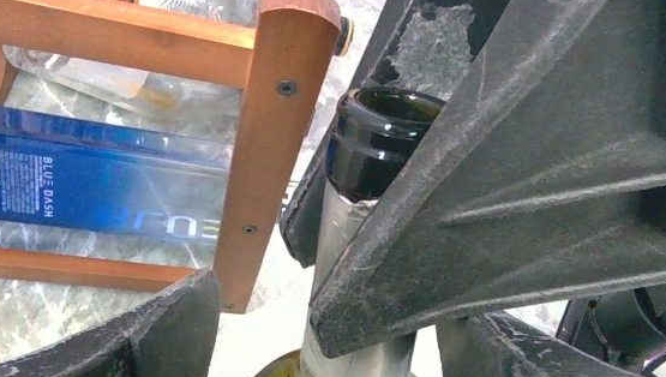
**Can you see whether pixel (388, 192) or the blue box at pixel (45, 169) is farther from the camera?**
The blue box at pixel (45, 169)

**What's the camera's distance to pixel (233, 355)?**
37.2 cm

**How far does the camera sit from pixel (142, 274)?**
35.0 cm

